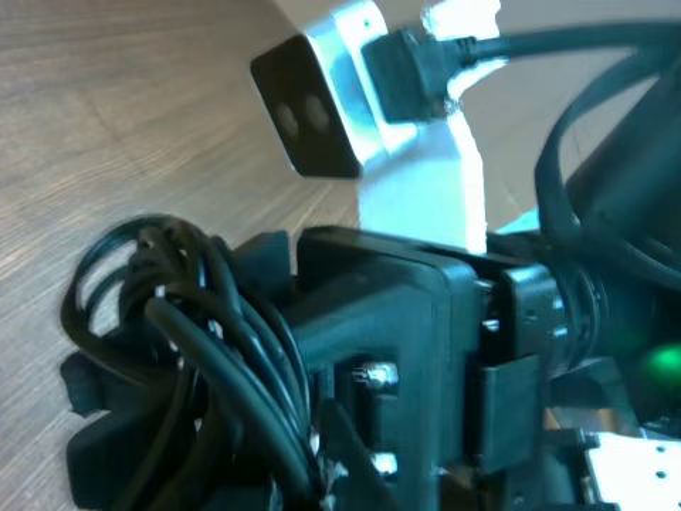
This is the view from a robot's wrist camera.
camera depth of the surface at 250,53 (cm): 60.9
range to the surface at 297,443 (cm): 7.5
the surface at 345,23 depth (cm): 11.4
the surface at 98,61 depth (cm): 40.1
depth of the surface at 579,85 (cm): 68.9
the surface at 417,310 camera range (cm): 10.3
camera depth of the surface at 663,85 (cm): 13.7
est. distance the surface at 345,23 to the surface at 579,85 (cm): 69.7
